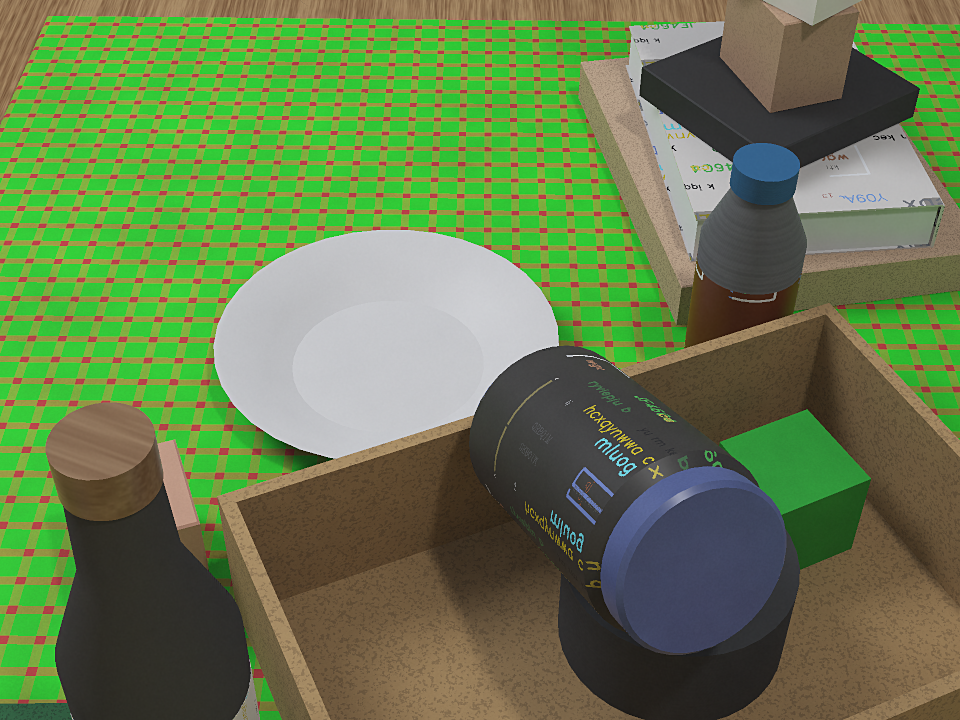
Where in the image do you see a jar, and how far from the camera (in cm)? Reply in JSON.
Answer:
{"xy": [628, 500], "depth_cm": 50.4}

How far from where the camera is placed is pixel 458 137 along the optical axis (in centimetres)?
91.6

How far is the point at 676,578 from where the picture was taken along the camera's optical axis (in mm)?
504

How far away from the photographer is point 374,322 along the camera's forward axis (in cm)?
78.2

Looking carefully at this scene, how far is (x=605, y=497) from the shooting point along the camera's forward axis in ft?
1.665

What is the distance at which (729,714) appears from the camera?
0.605 metres

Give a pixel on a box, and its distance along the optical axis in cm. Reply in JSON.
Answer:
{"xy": [787, 53], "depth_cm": 77.4}

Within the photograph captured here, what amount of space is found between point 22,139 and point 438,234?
11.49 inches

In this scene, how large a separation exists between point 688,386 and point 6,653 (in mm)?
326

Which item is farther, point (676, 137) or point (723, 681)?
point (676, 137)

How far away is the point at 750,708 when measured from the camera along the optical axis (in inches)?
23.97

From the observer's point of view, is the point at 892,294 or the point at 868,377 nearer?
the point at 868,377

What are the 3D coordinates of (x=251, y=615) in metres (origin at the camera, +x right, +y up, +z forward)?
(-0.095, -0.106, 0.602)

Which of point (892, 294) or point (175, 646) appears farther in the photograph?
point (892, 294)

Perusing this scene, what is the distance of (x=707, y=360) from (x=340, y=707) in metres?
0.226

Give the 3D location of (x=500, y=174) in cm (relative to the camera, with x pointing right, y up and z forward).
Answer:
(1.3, 11.3, 88.8)

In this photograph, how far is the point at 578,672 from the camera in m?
0.617

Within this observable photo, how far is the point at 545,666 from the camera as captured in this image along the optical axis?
0.623 m

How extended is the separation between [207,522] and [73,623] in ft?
0.791
